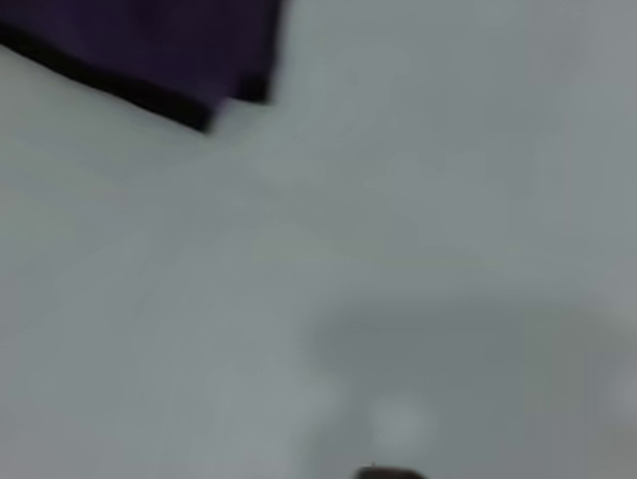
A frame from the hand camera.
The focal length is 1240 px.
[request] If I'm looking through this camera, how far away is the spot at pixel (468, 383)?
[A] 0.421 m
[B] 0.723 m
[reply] A
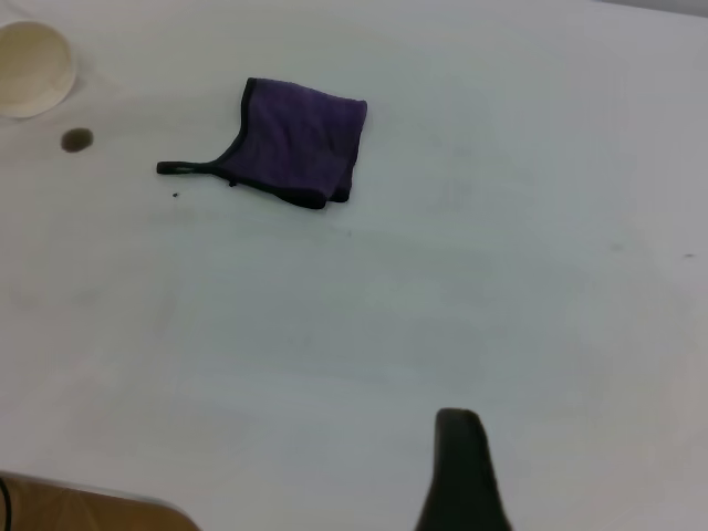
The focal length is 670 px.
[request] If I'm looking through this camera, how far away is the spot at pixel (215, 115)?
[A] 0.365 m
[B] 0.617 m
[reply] B
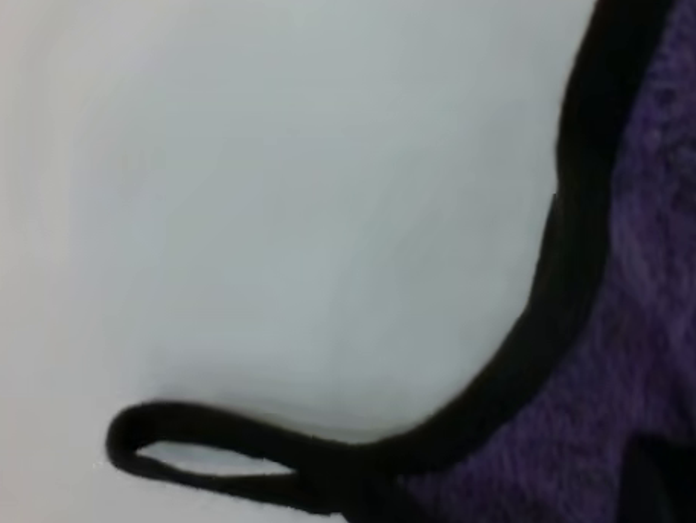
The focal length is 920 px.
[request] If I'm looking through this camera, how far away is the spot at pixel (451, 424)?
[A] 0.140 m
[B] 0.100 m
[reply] A
